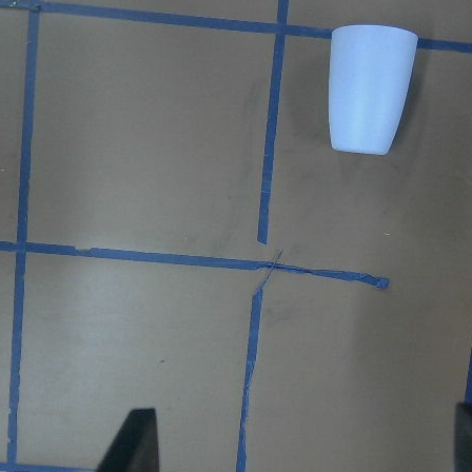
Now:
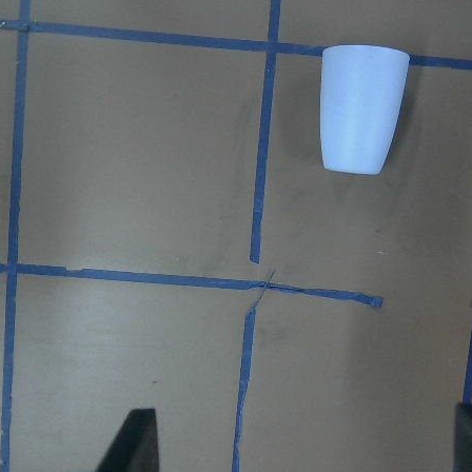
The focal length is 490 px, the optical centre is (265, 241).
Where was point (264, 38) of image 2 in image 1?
[273, 20]
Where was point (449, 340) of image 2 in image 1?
[454, 322]
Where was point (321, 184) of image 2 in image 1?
[329, 166]
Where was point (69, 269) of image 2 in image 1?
[77, 248]
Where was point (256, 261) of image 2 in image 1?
[264, 242]
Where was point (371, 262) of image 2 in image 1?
[377, 244]
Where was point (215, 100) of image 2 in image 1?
[224, 81]
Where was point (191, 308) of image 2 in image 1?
[198, 288]
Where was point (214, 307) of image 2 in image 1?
[221, 287]
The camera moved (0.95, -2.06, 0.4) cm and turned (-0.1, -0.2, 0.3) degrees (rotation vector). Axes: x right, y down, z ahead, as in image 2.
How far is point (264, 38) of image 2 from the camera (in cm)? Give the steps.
In image 1: (273, 20)
Lens distortion: small
Without the rotation = (273, 20) rotated by (0.1, 0.2, -0.3) degrees = (274, 19)
Parallax in y = 19 - 38 = -19 px
Pixels from centre = 19 - 241 = -222 px
Depth = (focal length * move down - pixels from centre * move ahead) / parallax = (490 * (-2.06) - (-222) * 0.4) / (-19) = (-1009.4 - (-88.8)) / (-19) = -920.6 / (-19) = 48.5 cm
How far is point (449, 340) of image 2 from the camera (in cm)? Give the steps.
In image 1: (454, 322)
Lens distortion: small
Without the rotation = (454, 322) rotated by (0.1, 0.2, -0.3) degrees = (456, 320)
Parallax in y = 320 - 340 = -20 px
Pixels from centre = 320 - 241 = 79 px
Depth = (focal length * move down - pixels from centre * move ahead) / parallax = (490 * (-2.06) - 79 * 0.4) / (-20) = (-1009.4 - 31.6) / (-20) = -1041 / (-20) = 52.0 cm
